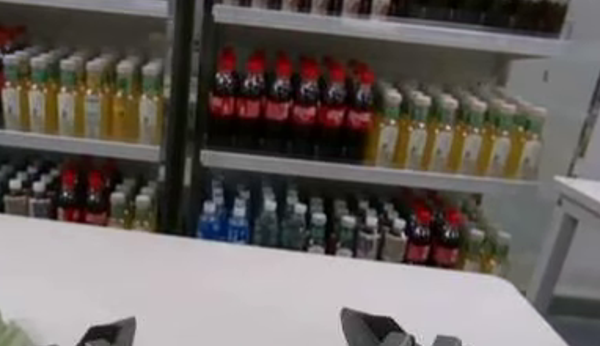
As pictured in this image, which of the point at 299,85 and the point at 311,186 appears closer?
the point at 299,85

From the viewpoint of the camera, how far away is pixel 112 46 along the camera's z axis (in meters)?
1.524

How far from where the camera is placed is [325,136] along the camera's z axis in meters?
1.395

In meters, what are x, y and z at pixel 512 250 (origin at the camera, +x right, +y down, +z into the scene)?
(0.585, 0.220, 1.526)

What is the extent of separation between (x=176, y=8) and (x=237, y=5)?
197 mm

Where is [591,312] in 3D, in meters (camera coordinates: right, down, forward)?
(1.249, 0.607, 2.391)

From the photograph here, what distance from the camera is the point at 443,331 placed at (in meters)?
0.540

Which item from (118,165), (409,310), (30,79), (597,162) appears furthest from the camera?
(597,162)

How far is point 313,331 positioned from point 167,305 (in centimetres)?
14.6

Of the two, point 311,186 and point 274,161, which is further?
point 311,186

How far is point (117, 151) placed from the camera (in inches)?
51.89

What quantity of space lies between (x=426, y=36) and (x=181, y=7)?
584 millimetres

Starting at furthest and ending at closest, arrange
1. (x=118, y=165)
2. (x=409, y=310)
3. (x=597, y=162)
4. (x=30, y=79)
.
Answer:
1. (x=597, y=162)
2. (x=118, y=165)
3. (x=30, y=79)
4. (x=409, y=310)

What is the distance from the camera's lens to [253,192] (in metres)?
1.548

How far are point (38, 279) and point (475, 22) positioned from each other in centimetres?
121.6

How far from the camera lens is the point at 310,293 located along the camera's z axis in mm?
570

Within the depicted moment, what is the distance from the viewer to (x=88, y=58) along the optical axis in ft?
4.535

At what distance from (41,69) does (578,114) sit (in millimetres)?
1326

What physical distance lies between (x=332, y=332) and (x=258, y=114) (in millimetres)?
919

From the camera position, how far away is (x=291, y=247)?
4.711 ft

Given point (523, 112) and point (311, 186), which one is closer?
point (523, 112)

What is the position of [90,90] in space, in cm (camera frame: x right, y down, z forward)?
(-54.1, -21.4, 130.1)

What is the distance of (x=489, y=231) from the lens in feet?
4.928
